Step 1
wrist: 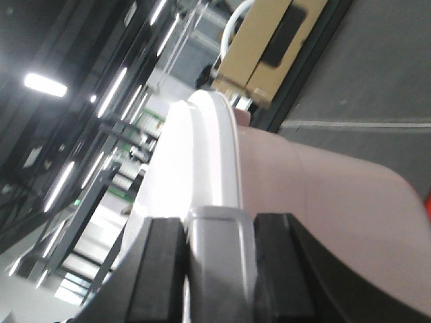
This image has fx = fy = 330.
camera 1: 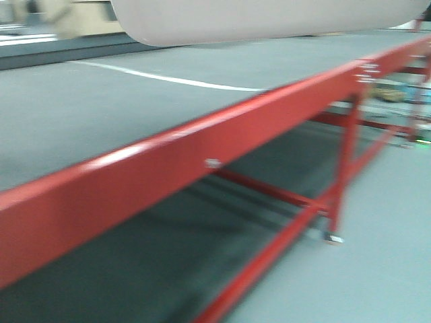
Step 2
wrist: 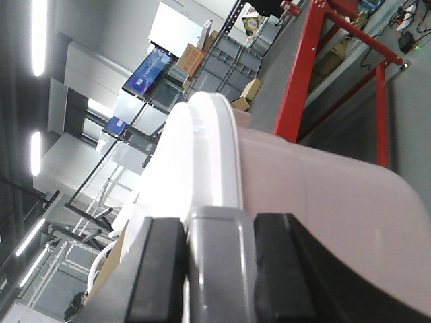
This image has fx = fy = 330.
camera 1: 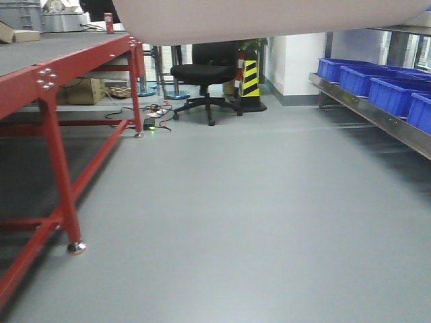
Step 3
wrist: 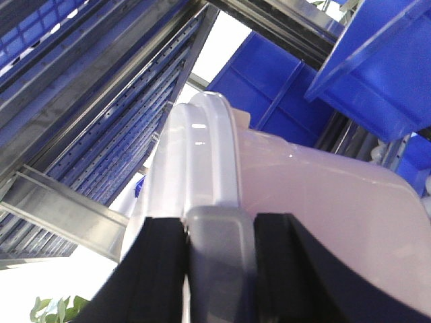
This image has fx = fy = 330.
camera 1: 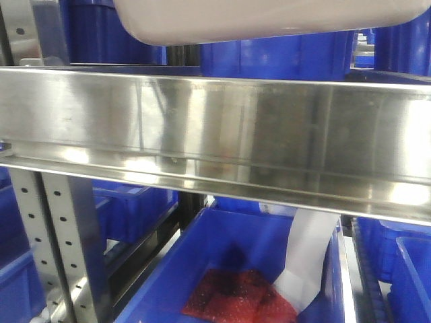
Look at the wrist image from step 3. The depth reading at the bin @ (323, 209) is 15 cm.
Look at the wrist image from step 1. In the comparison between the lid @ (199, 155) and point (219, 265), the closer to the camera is point (219, 265).
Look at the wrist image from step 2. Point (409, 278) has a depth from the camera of 17 cm.
